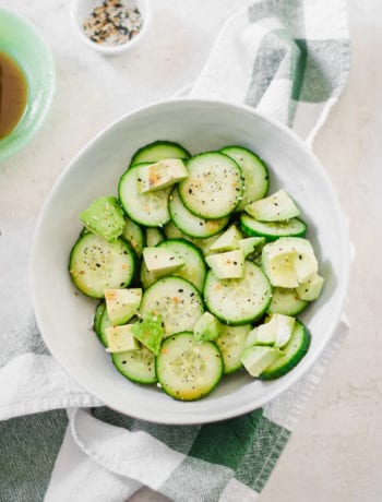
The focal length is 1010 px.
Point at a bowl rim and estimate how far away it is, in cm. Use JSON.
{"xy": [342, 285], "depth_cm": 63.9}
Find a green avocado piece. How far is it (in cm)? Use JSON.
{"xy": [104, 218], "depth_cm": 66.5}
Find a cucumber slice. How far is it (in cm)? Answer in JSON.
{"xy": [238, 296], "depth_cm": 65.0}
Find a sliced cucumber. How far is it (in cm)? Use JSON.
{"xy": [212, 186], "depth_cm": 65.8}
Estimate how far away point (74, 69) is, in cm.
77.3
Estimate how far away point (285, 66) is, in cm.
72.4
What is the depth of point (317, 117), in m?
0.750
